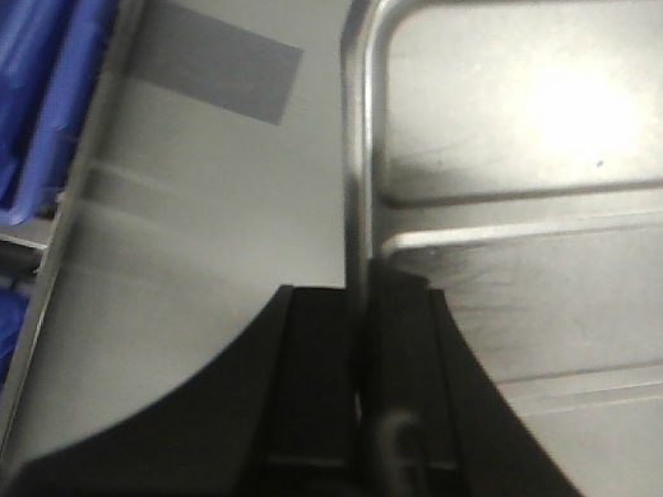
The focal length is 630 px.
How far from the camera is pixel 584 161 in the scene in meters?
0.139

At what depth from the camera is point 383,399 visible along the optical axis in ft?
0.268

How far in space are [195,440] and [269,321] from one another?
0.035 metres

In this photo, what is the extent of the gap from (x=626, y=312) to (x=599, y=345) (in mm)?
11

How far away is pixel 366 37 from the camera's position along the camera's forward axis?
0.121 meters

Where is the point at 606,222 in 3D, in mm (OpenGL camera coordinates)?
(62, 6, -142)

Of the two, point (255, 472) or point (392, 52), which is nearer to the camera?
point (255, 472)

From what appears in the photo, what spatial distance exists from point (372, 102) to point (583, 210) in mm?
55

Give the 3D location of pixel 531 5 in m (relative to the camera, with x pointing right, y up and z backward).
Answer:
(0.042, 0.051, -0.129)

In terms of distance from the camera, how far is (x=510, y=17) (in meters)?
0.129

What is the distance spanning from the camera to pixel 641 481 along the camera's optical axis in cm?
17.9

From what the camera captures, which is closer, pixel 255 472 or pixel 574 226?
pixel 255 472

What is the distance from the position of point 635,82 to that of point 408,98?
2.07 inches

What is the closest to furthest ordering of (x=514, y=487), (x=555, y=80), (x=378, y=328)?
1. (x=514, y=487)
2. (x=378, y=328)
3. (x=555, y=80)

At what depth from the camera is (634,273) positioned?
0.500 ft

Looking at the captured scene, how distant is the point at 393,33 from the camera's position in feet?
0.415

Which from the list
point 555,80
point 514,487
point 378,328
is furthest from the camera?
point 555,80

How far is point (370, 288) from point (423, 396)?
3.0cm

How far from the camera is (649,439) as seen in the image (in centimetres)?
17.2

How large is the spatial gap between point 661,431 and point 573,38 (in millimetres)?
108

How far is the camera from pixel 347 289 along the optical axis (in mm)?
111

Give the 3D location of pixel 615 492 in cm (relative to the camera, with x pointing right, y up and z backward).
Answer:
(7.8, -6.7, -17.9)

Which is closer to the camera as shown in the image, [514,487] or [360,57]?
[514,487]
